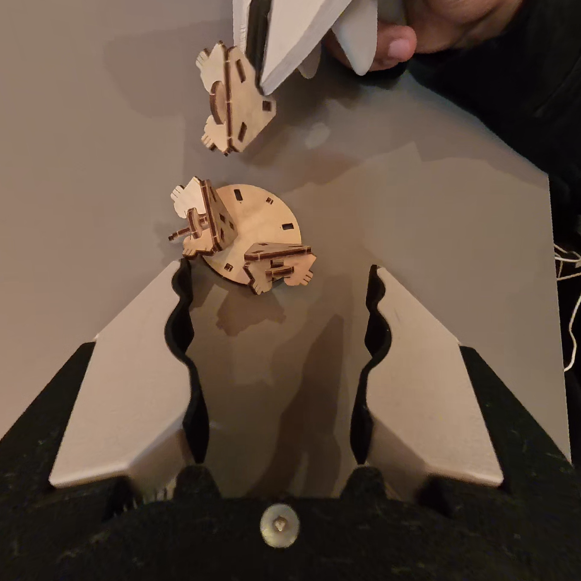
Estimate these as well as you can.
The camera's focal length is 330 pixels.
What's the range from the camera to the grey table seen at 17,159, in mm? 139
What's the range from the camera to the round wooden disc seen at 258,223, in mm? 159
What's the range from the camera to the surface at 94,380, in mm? 78
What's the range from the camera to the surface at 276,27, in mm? 111
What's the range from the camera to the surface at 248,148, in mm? 183
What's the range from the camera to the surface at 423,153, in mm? 233
